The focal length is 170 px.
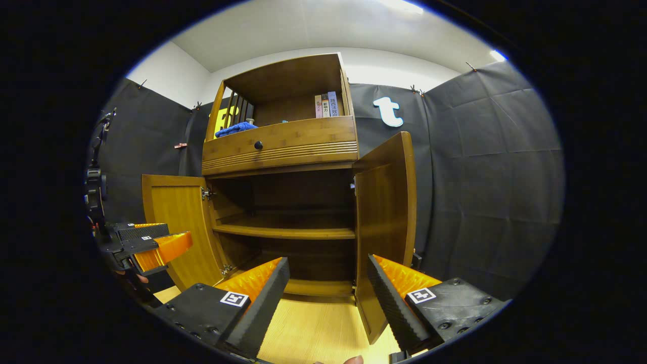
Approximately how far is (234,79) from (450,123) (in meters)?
1.271

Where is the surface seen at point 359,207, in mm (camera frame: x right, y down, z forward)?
(87, 61, 396)

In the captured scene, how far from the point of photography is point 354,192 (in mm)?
429

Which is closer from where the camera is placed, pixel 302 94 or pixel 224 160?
pixel 224 160

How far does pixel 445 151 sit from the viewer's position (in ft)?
2.673

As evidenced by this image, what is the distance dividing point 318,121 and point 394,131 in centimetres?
74.0

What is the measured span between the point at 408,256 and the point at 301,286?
0.547 meters

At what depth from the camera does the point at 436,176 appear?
0.901 m

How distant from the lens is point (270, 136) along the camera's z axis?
0.449 m

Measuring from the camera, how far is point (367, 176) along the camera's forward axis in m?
0.302

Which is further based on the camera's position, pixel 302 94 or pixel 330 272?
pixel 302 94

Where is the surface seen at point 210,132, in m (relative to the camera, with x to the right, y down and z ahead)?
(-0.463, -0.247, 0.499)

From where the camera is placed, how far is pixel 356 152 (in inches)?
16.49

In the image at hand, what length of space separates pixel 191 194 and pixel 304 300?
64.5 centimetres

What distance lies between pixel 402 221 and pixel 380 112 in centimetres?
105.1

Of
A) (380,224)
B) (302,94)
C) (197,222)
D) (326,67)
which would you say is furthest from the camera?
(302,94)

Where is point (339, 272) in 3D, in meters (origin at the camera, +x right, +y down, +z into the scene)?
(0.066, 0.435, 0.620)

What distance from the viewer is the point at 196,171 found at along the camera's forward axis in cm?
91.6

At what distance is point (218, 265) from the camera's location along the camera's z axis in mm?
474

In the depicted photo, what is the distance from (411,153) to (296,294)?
0.751 m

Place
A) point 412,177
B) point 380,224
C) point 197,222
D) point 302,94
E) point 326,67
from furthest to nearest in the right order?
point 302,94 → point 326,67 → point 197,222 → point 380,224 → point 412,177

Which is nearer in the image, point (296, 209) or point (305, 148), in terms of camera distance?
point (305, 148)

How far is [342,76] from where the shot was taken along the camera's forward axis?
0.460 metres
